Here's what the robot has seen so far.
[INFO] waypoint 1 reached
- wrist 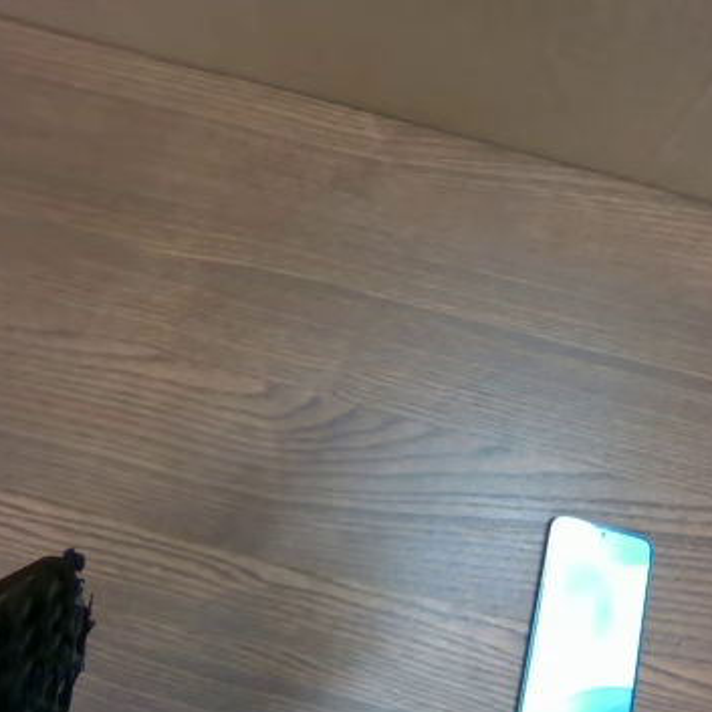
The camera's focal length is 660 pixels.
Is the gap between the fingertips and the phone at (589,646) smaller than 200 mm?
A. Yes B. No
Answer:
B
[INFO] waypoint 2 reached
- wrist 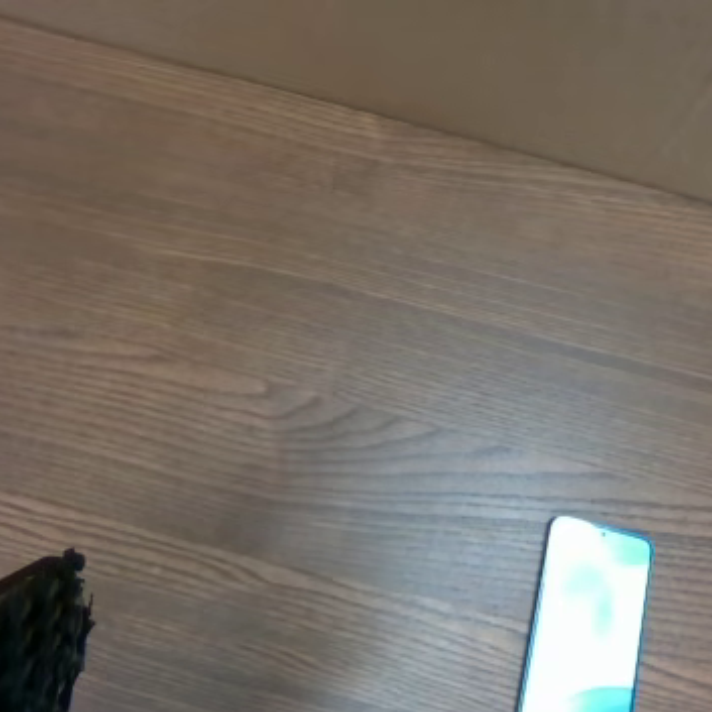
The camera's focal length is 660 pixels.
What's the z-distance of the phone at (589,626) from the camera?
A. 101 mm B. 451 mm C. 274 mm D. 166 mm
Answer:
B
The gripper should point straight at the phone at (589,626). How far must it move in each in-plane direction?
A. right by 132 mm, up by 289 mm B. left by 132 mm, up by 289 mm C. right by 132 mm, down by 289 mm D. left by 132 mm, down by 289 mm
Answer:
C
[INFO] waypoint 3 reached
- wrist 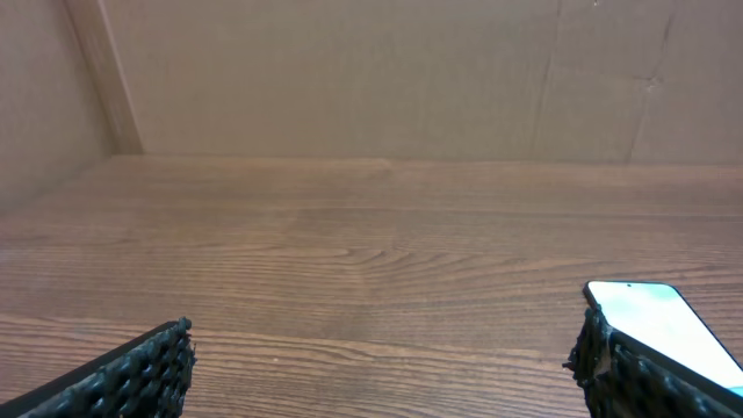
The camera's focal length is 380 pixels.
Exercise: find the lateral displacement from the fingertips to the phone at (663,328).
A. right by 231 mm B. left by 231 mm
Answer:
A
